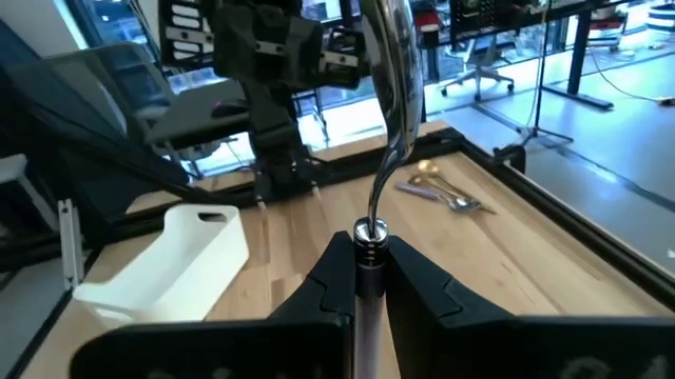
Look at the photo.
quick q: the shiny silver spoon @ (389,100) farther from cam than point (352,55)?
Nope
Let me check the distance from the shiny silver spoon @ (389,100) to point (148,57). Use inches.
83.9
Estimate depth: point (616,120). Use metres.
2.465
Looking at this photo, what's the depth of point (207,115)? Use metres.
1.063
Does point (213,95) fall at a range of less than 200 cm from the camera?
Yep
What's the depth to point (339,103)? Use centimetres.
353.2
